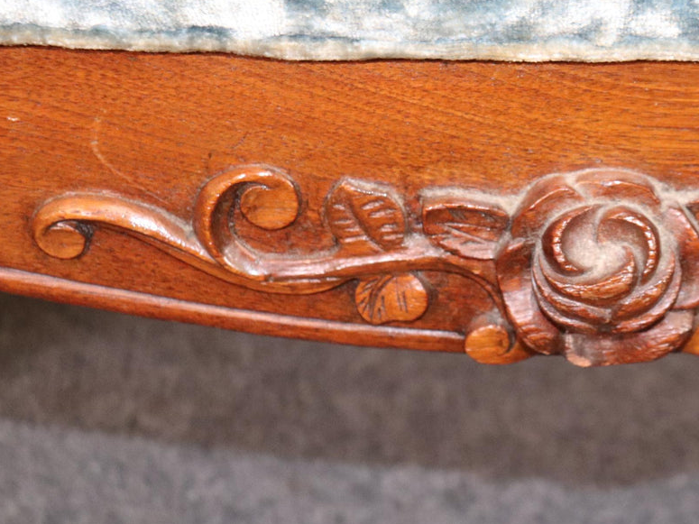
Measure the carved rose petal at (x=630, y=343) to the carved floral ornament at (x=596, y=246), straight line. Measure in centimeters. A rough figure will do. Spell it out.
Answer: three centimetres
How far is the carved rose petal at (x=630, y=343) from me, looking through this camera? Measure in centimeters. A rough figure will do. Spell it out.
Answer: forty-seven centimetres
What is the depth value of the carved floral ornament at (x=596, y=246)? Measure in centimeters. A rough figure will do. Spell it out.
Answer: forty-five centimetres
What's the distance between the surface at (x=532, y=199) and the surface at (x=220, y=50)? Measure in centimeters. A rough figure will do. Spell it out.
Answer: seven centimetres
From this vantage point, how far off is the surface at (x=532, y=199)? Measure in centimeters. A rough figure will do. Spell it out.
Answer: forty-five centimetres
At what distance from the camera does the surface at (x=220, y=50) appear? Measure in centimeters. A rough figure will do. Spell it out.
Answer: forty-three centimetres
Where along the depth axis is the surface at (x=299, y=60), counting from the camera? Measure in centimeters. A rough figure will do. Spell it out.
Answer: forty-three centimetres
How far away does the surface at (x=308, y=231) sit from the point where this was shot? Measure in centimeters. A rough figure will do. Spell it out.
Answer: forty-six centimetres
